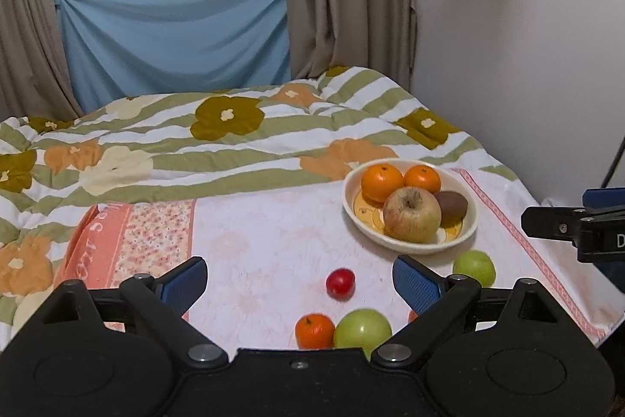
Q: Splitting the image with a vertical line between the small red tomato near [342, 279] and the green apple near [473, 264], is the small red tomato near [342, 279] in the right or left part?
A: Left.
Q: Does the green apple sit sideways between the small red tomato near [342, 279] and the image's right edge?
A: Yes.
